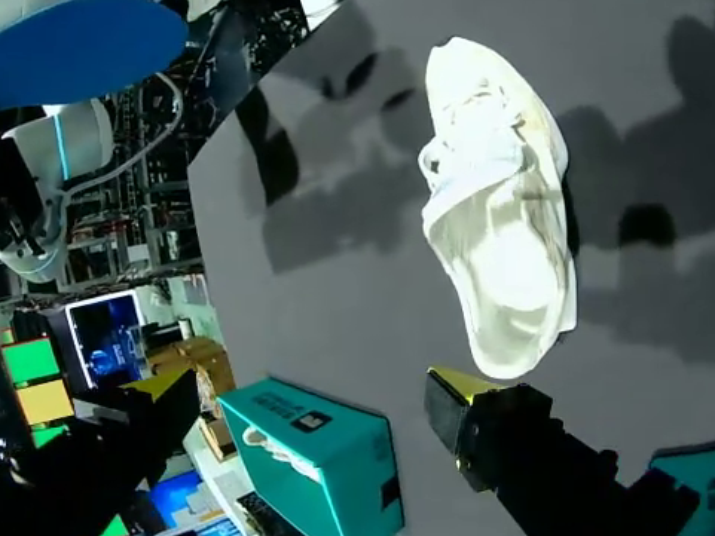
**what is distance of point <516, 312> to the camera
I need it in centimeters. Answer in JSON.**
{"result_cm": 21.3}

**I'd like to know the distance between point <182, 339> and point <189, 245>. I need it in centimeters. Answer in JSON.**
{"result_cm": 210.5}

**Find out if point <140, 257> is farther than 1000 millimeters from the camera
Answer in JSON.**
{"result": true}

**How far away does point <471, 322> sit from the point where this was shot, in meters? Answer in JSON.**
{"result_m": 0.229}

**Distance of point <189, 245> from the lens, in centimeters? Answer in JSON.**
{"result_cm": 238.4}

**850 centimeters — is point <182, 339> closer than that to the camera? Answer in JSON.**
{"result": true}

